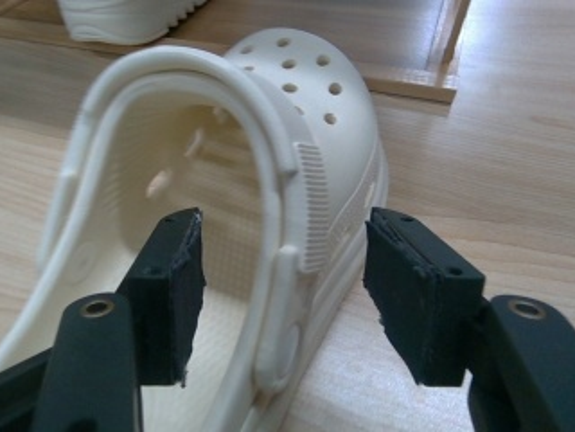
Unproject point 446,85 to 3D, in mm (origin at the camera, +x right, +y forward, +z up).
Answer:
(104, 268, 86)

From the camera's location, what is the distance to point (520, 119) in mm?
258

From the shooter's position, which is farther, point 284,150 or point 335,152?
point 335,152

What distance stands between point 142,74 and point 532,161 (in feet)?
0.72

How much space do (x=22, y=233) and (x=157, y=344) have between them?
0.19 meters

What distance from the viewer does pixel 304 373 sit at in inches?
6.36

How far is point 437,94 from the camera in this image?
0.27m

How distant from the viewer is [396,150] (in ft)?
0.80

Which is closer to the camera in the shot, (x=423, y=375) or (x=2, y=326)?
(x=423, y=375)

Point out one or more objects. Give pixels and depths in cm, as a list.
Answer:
- pale wooden table (545,180): 22.6 cm
- cream perforated foam clog (230,197): 22.1 cm

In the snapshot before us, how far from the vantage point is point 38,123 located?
0.27 meters

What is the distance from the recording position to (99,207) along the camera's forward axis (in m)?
0.14

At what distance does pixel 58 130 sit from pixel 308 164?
242mm

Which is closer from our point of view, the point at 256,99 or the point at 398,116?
the point at 256,99

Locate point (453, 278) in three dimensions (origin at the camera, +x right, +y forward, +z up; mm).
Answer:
(29, 73, -11)

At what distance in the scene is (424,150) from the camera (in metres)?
0.24

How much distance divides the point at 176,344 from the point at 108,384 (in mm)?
24

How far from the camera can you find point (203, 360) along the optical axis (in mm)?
163
